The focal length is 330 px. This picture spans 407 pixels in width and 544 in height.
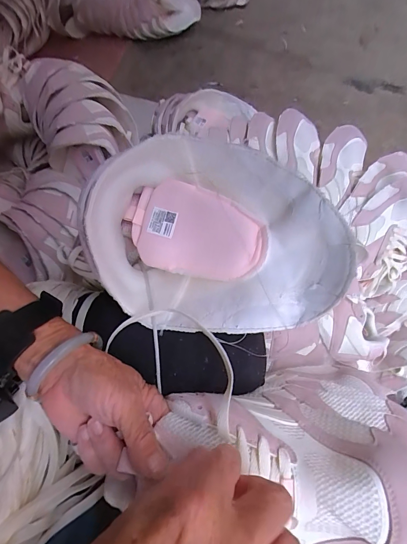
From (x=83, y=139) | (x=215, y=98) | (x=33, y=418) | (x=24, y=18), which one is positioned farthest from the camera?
(x=24, y=18)

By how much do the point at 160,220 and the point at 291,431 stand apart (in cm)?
21.3

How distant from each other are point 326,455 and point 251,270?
0.152 metres

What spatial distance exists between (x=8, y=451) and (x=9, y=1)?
144.9 cm

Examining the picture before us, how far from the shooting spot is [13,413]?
0.273 meters

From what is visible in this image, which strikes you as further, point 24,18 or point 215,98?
point 24,18

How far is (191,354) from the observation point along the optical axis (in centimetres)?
28.7

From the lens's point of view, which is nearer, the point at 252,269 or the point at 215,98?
the point at 252,269

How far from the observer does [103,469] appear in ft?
0.789

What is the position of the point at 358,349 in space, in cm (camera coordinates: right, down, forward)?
(25.9, 12.9, 54.7)

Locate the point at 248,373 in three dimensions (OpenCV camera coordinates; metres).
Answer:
(0.041, 0.092, 0.297)

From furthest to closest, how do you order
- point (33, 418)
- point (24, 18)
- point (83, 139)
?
point (24, 18), point (83, 139), point (33, 418)

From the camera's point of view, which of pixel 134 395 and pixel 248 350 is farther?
pixel 248 350

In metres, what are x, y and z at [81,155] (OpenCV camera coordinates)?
(-0.229, -0.218, 0.615)

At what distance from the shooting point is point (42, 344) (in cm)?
25.1

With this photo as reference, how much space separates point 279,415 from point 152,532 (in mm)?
149

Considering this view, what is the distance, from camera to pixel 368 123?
1.002 meters

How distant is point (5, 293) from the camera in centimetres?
26.0

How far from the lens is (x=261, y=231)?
11.42 inches

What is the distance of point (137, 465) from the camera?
0.740 feet

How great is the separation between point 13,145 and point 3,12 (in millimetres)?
765

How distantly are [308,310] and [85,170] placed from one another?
541 millimetres

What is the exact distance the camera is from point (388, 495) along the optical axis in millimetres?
200
